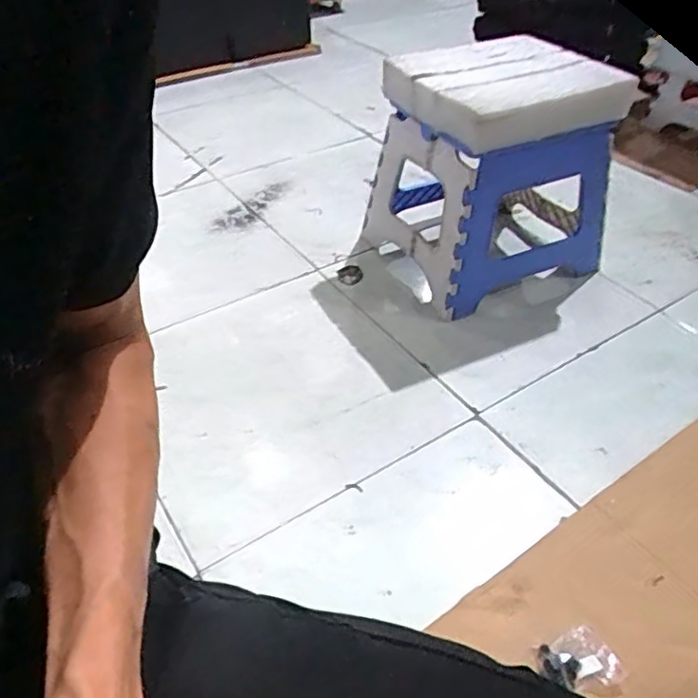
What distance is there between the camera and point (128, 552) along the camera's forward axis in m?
0.303

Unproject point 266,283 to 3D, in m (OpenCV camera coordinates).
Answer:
(-0.133, -0.105, 1.004)

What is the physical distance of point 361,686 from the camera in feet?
1.271

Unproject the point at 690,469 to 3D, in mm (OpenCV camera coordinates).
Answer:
(421, 148, 766)

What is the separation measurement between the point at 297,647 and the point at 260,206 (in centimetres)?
90.5

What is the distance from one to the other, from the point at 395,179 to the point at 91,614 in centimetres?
84.0

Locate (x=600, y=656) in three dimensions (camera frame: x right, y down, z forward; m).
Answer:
(0.236, 0.289, 0.584)

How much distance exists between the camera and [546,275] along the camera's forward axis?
0.970 m

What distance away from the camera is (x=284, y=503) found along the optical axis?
0.729 metres

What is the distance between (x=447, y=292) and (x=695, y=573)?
0.475m

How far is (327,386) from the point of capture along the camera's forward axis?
85.4cm

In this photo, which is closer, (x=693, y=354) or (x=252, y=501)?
(x=252, y=501)

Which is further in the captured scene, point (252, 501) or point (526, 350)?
point (526, 350)

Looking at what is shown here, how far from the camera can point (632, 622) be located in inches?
24.85

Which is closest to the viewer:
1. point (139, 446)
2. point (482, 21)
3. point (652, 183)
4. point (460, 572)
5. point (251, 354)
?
point (139, 446)

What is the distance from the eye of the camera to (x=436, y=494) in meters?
0.740

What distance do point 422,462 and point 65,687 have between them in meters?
0.563

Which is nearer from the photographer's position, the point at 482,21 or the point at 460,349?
the point at 460,349

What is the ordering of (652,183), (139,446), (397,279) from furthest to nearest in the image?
1. (652,183)
2. (397,279)
3. (139,446)

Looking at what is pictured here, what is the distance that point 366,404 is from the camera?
0.831 metres

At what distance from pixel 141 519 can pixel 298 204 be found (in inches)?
36.67

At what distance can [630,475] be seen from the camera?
739 mm

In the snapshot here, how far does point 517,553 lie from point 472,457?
5.12 inches
